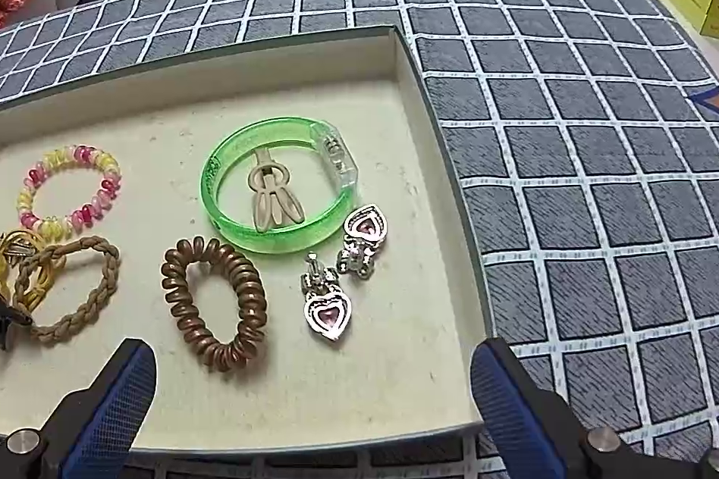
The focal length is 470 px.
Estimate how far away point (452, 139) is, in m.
0.236
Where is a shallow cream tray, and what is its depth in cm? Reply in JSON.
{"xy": [393, 380], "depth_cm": 17.0}
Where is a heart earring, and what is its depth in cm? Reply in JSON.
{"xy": [325, 308], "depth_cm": 18.6}
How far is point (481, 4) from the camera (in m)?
0.310
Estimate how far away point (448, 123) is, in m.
0.243
